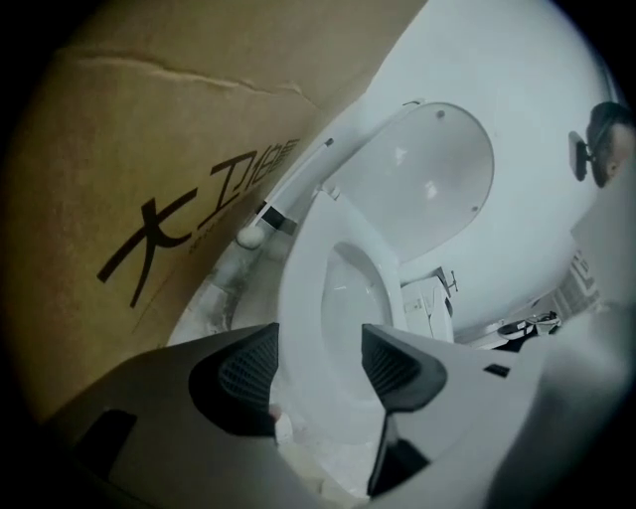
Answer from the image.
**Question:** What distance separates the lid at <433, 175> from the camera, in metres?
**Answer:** About 0.27 metres

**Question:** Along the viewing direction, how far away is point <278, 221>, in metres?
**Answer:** About 0.71 metres

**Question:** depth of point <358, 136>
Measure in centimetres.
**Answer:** About 41 centimetres

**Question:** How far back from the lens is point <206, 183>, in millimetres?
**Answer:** About 86 millimetres

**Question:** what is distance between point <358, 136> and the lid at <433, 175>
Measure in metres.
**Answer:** About 0.29 metres

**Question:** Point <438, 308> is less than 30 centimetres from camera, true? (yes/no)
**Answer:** No

